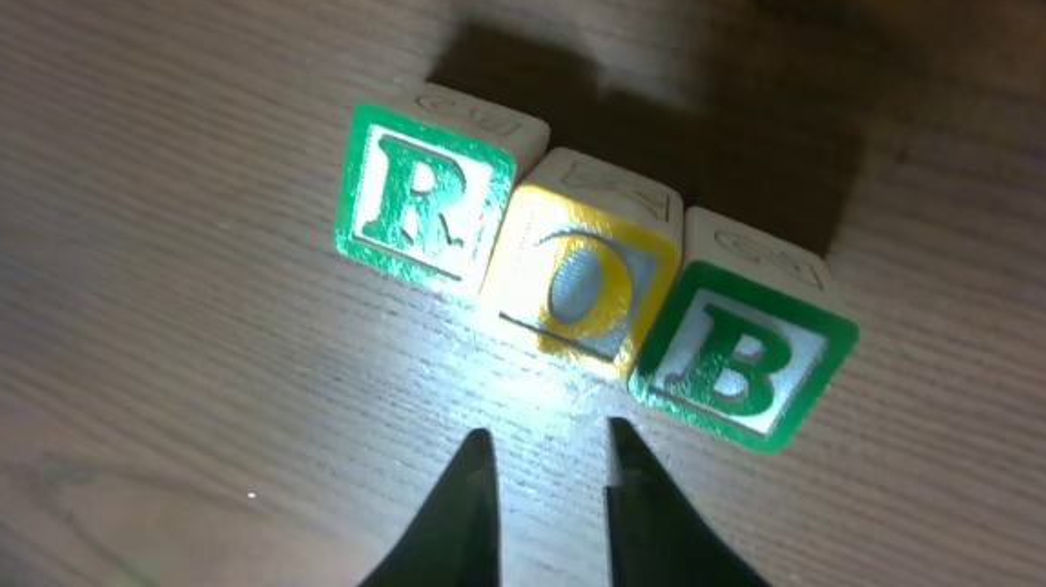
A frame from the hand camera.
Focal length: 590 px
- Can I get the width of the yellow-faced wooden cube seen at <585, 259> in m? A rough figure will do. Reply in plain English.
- My estimate is 0.03 metres.
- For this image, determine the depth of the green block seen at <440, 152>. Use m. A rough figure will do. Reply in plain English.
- It's 0.10 metres away.
